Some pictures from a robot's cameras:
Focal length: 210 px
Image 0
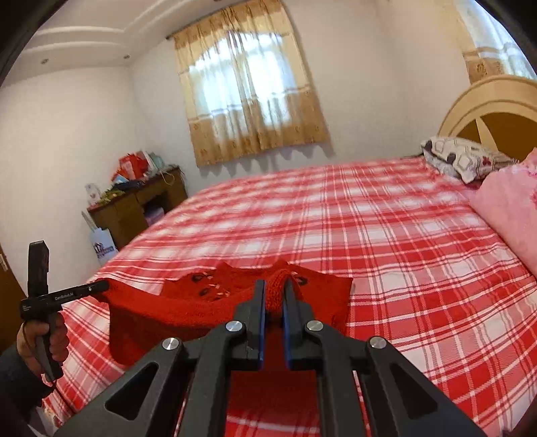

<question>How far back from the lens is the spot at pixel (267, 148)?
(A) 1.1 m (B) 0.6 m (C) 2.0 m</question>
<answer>C</answer>
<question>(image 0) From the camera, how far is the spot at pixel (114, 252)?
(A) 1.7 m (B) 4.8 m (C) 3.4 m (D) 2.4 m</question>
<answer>A</answer>
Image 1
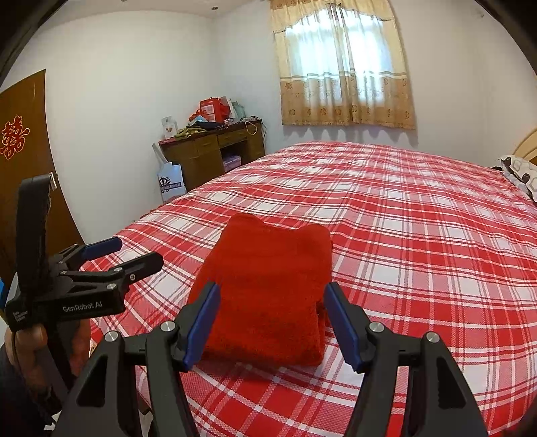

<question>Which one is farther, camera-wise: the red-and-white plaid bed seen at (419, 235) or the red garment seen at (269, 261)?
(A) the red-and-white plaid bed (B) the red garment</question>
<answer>A</answer>
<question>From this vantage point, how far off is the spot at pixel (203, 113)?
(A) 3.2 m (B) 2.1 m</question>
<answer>B</answer>
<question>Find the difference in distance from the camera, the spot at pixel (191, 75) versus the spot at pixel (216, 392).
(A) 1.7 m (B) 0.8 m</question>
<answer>A</answer>
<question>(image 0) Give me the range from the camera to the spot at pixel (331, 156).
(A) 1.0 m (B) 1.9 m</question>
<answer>B</answer>
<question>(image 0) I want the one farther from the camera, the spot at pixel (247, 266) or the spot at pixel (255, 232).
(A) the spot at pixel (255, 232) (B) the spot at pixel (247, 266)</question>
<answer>A</answer>
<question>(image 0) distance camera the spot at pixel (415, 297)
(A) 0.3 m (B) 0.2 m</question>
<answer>A</answer>
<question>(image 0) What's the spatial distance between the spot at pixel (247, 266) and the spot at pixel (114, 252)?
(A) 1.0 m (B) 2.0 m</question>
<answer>B</answer>
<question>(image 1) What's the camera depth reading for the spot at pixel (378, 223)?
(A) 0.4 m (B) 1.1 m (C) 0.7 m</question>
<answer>A</answer>
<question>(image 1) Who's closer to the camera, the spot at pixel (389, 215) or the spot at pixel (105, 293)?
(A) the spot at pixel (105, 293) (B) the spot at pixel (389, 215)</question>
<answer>A</answer>
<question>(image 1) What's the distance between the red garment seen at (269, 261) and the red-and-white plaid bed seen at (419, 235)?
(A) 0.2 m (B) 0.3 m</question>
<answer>B</answer>
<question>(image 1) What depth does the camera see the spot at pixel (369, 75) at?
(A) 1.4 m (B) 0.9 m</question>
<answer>A</answer>
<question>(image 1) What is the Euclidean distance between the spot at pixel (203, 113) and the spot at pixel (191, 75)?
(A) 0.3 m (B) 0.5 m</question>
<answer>B</answer>
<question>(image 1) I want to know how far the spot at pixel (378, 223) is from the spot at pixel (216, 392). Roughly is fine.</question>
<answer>0.4 m</answer>
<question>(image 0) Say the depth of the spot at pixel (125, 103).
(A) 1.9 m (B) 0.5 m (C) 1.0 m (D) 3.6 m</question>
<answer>A</answer>
